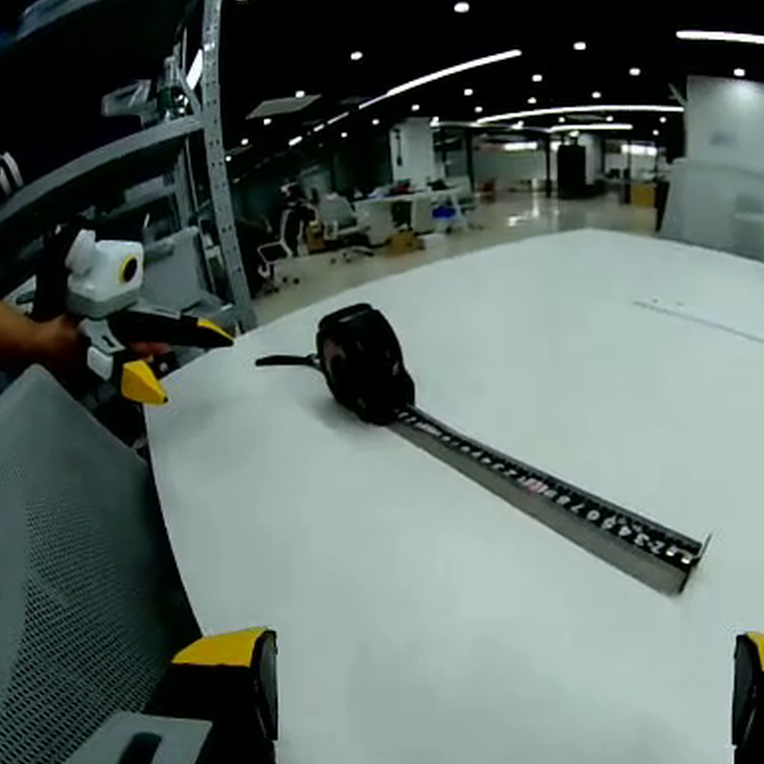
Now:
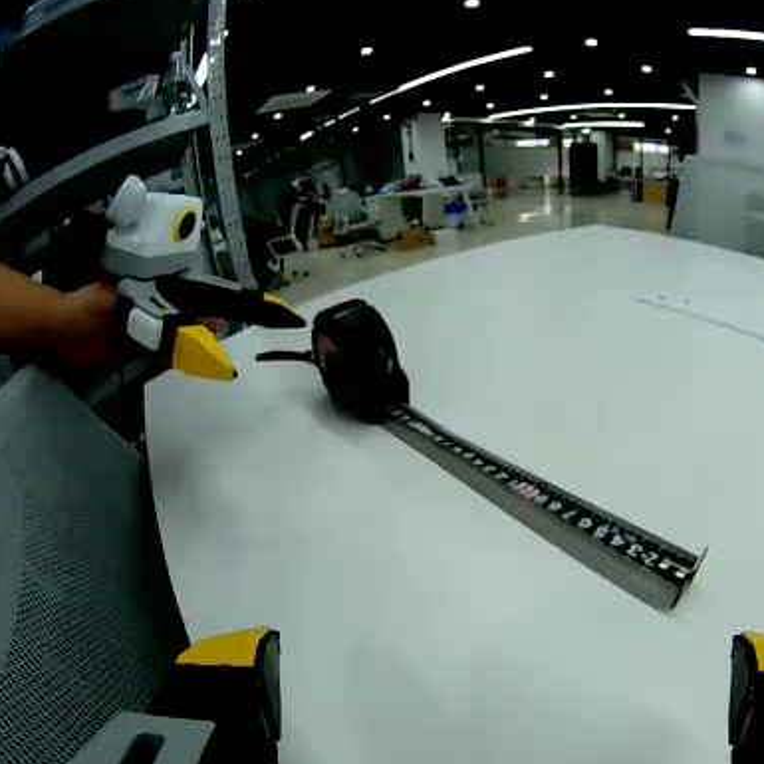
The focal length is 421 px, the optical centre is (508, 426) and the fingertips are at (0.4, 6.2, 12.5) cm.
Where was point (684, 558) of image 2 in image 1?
[689, 545]
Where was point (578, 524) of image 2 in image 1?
[586, 517]
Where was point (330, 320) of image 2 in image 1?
[336, 324]
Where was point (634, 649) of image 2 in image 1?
[643, 634]
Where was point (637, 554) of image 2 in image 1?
[644, 543]
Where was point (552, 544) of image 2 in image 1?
[561, 536]
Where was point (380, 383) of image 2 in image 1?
[385, 387]
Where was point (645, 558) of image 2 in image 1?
[652, 546]
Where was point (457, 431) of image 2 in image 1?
[464, 431]
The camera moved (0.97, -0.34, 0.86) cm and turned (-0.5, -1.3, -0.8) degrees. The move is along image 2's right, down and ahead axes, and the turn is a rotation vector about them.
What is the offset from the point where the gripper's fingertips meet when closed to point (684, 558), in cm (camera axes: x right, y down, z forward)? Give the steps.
Match in image 1: (689, 545)
Lens distortion: significant, but it mostly cancels in the depth
Without the rotation = (689, 545) rotated by (0.5, 1.3, 0.8) degrees = (698, 545)
Disparity in x = 698 − 684 = 14 px
Pixels from centre = 698 − 508 = 190 px
Depth = (focal length × move right − pixels from centre × move ahead) ÷ disparity = (421 × 0.97 − 190 × 0.86) ÷ 14 = (408.37 − 163.4) ÷ 14 = 244.97 ÷ 14 = 17.5 cm
Right of the camera ≈ 8.1 cm
Down from the camera ≈ 6.1 cm
Offset = (right, down, depth) − fingertips = (8.1, 6.1, 17.5) − (0.4, 6.2, 12.5) = (7.7, -0.1, 5.0) cm
Between the fingers? no
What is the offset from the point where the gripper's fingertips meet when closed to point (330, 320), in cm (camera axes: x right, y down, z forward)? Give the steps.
Match in image 1: (336, 324)
Lens distortion: significant, but it mostly cancels in the depth
Without the rotation = (336, 324) rotated by (0.5, 1.3, 0.8) degrees = (348, 319)
Disparity in x = 348 − 330 = 18 px
Pixels from centre = 348 − 508 = -160 px
Depth = (focal length × move right − pixels from centre × move ahead) ÷ disparity = (421 × 0.97 − (-160) × 0.86) ÷ 18 = (408.37 − (-137.6)) ÷ 18 = 545.97 ÷ 18 = 30.3 cm
Right of the camera ≈ -14.0 cm
Down from the camera ≈ -8.4 cm
Offset = (right, down, depth) − fingertips = (-14.0, -8.4, 30.3) − (0.4, 6.2, 12.5) = (-14.4, -14.6, 17.8) cm
Between the fingers? no
